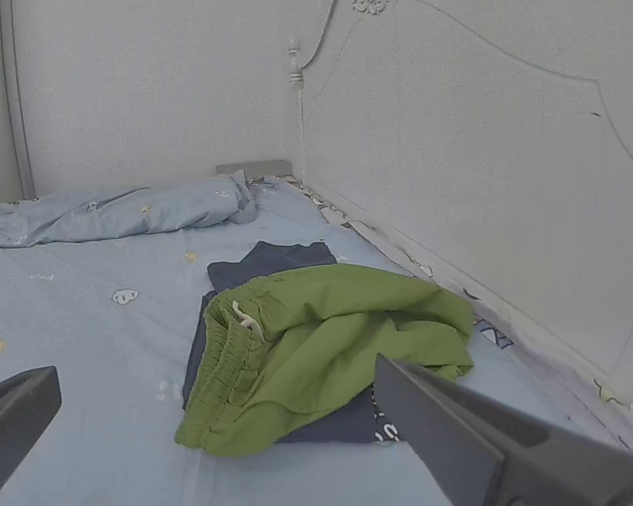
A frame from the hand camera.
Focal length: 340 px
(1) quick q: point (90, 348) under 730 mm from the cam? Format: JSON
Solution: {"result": true}
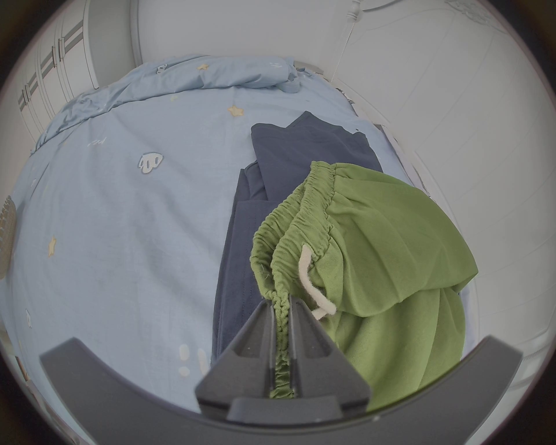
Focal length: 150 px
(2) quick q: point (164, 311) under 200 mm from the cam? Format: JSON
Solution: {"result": true}
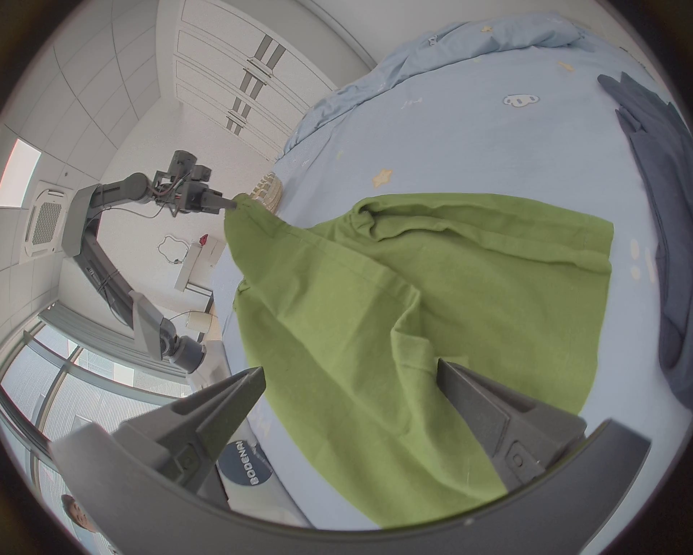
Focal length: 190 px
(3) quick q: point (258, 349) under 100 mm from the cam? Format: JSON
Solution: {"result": false}
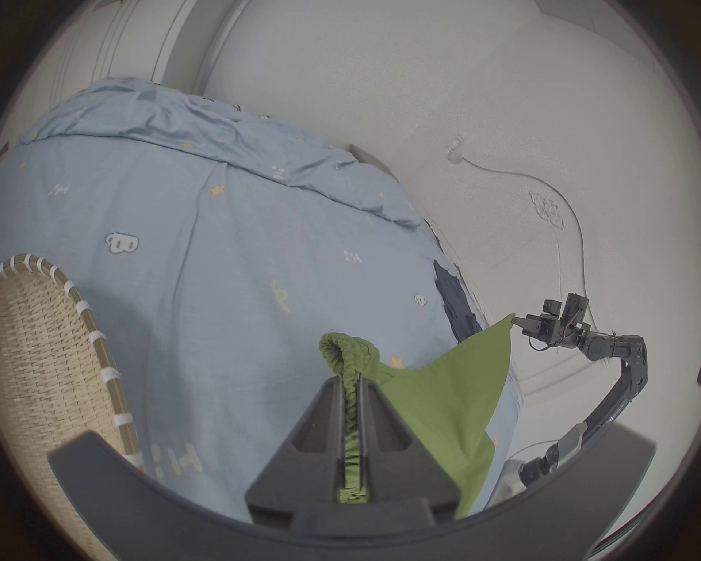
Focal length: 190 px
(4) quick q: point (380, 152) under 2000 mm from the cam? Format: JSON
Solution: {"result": true}
